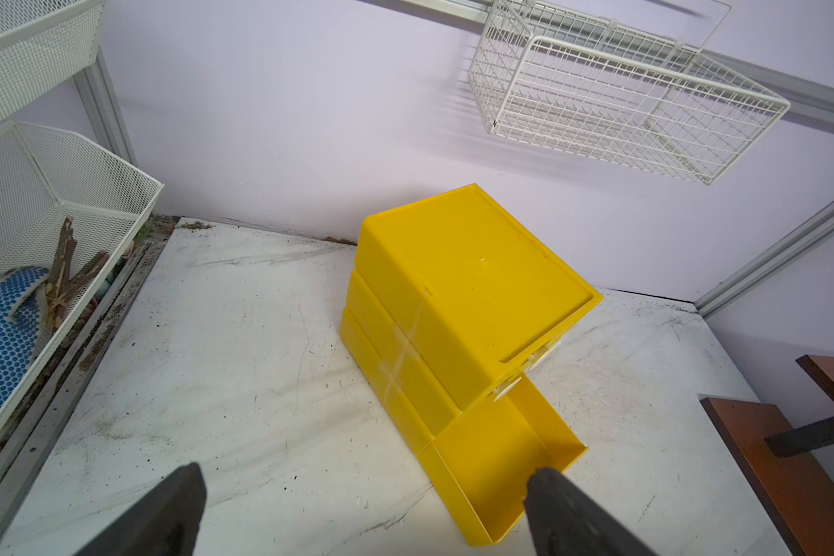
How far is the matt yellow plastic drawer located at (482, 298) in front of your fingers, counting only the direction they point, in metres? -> 0.230
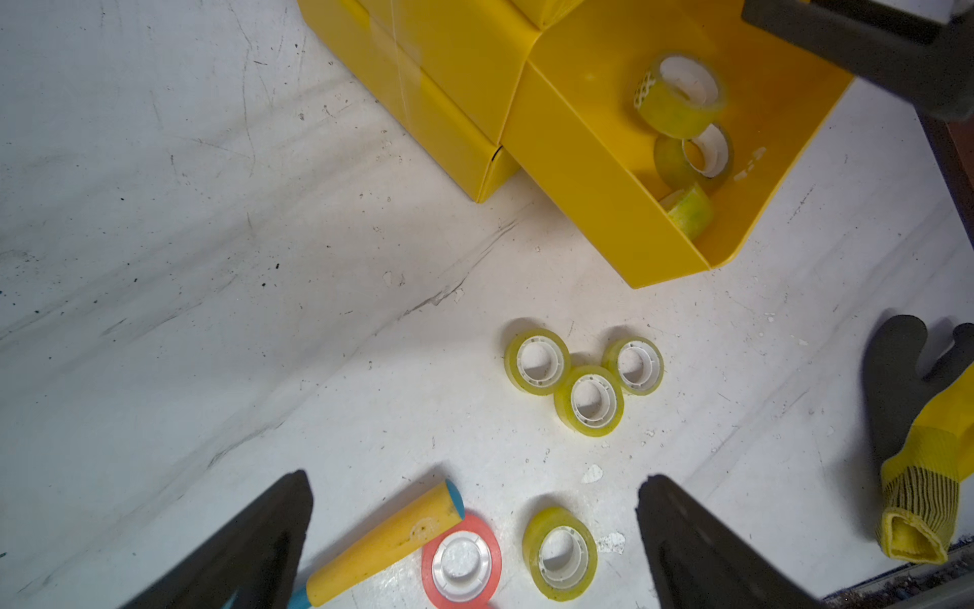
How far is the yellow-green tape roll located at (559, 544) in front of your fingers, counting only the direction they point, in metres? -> 0.084
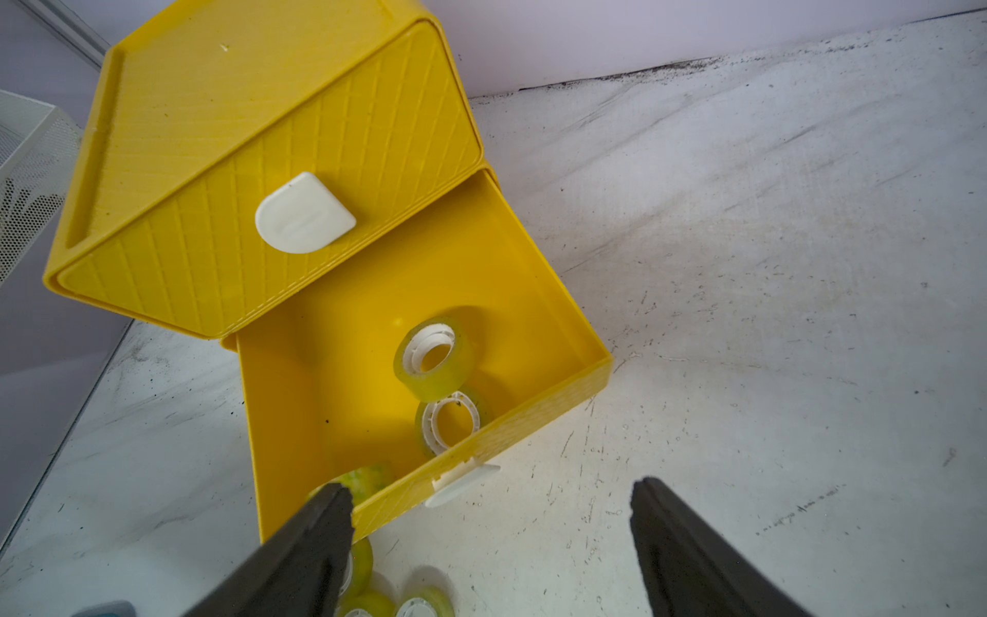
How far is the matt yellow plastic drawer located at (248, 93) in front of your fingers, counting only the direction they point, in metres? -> 0.117
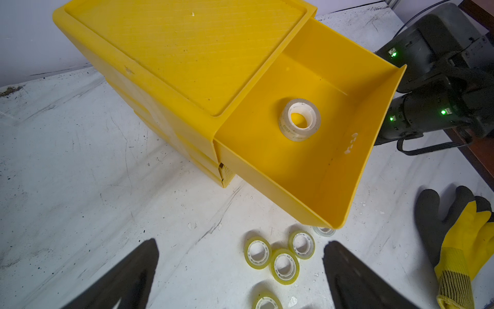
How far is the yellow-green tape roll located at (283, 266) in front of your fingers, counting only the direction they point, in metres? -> 0.122
